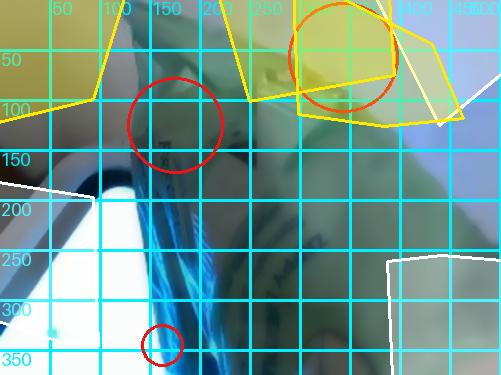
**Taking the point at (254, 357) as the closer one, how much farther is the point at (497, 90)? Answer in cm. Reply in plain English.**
Roughly 10.6 centimetres.

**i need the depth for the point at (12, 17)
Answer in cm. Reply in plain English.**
It's roughly 19.3 centimetres from the lens.

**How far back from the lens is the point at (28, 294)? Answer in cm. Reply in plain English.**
The camera is 13.3 centimetres from the point at (28, 294).

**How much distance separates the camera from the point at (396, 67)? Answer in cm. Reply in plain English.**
It's 18.0 centimetres away.

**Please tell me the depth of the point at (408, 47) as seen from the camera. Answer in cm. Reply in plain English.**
Roughly 17.5 centimetres.

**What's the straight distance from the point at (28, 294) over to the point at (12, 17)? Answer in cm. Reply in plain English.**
Around 11.0 centimetres.

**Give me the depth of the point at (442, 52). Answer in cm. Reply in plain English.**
About 17.5 centimetres.

